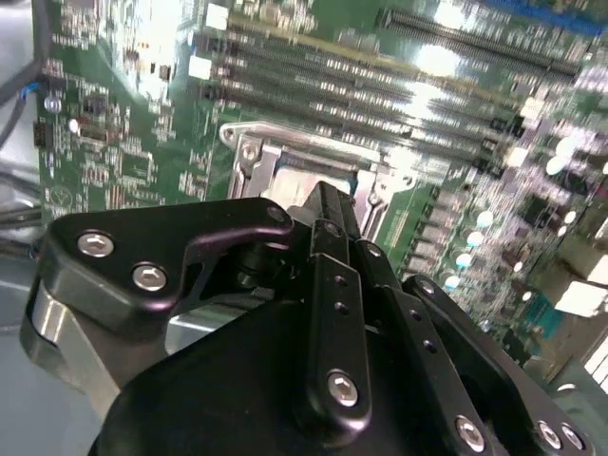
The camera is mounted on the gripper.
Q1. Need the closer of the motherboard located at [124, 104] and point [529, 257] to the camera.
A1. The motherboard located at [124, 104]

Q2. is the socket located at [286, 165] more distant from the lens than point [351, 219]
A2. Yes

Q3. I want the one farther from the camera, point [214, 157] or point [476, 369].
A3. Point [214, 157]

Q4. Point [214, 69] or point [88, 287]: which one is nearer the camera?
A4. Point [88, 287]

Q5. How far is point [59, 228] from me, looking through this camera?
A5. Roughly 0.072 m

